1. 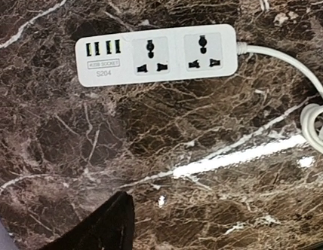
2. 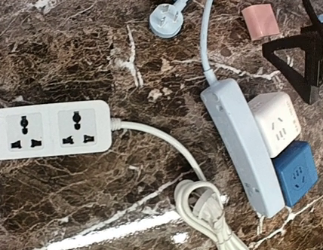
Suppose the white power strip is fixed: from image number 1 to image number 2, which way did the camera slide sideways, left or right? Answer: Right
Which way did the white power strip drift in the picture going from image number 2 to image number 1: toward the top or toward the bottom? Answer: Toward the top
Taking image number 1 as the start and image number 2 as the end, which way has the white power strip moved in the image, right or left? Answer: Left
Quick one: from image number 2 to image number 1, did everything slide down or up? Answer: Up
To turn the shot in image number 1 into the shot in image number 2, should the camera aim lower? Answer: No
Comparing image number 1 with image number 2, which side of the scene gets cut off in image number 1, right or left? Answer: Right
